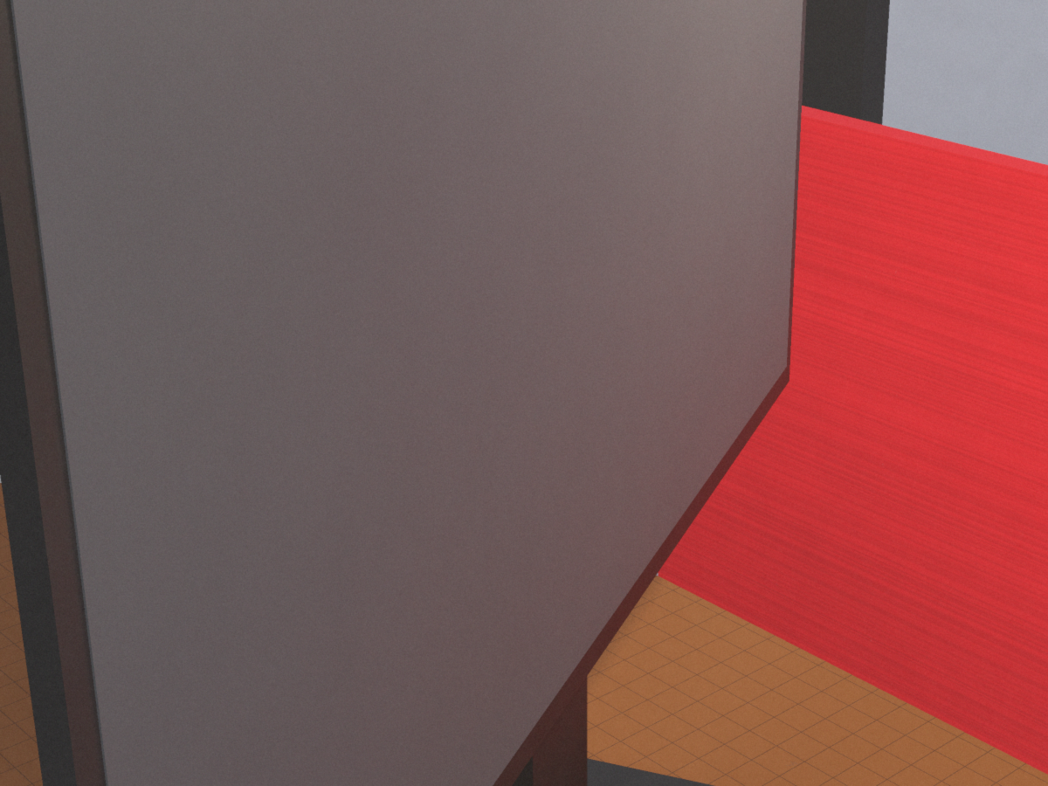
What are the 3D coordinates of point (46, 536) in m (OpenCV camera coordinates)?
(-0.086, 0.026, 0.340)

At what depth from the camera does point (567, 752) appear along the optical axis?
682mm

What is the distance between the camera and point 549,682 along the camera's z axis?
0.621 metres

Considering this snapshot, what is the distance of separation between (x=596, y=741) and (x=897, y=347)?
0.520 m

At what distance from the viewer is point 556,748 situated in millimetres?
670

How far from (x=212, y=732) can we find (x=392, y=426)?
10.0cm

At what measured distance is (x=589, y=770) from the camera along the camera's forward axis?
0.800 meters

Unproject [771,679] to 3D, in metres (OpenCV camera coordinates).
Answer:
(0.116, 0.135, 0.884)

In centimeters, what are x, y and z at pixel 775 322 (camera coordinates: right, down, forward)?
(11.5, -3.2, 85.6)

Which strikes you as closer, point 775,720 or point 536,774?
point 536,774

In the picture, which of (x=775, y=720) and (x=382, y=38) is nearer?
(x=382, y=38)

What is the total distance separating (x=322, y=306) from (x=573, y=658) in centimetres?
24.6

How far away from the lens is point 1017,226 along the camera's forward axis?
1169mm

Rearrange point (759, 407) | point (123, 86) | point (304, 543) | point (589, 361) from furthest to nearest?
1. point (759, 407)
2. point (589, 361)
3. point (304, 543)
4. point (123, 86)

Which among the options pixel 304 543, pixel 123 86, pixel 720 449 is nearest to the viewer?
pixel 123 86

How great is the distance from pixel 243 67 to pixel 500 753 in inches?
10.81

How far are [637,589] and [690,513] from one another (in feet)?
0.222

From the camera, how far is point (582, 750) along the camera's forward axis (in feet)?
2.297

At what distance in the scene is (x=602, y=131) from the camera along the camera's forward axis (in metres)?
0.595

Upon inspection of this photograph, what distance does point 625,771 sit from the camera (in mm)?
799

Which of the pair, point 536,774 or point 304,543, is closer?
point 304,543

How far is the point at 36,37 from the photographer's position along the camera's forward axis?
0.317 m

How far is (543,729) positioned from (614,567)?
7.4 centimetres
